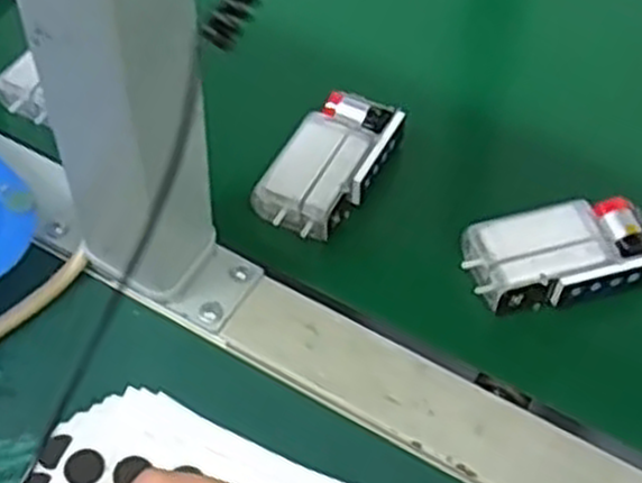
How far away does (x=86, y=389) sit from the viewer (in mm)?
359

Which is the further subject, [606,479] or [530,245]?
[530,245]

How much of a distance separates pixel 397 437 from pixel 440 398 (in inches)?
0.97

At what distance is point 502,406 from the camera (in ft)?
1.191

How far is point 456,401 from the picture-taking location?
0.363 meters

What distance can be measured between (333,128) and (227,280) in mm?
93

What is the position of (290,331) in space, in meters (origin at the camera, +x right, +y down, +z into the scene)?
(-0.013, 0.039, 0.381)

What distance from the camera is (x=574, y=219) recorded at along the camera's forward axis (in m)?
0.399

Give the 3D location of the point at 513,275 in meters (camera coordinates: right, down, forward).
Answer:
(0.082, 0.015, 0.380)

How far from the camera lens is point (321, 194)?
405mm

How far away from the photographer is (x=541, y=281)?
38.1 cm

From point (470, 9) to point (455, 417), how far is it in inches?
19.87

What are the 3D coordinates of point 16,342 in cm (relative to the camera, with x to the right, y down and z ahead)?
(-13.0, 4.3, 37.3)

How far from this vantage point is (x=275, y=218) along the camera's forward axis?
1.355 ft

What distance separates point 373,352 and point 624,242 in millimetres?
120

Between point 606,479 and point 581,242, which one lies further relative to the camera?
point 581,242

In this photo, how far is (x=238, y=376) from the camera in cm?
36.8

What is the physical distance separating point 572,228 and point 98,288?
21.1 centimetres

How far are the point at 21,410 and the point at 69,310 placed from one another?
0.049 m

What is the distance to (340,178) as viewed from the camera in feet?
1.348

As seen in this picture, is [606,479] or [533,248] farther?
[533,248]
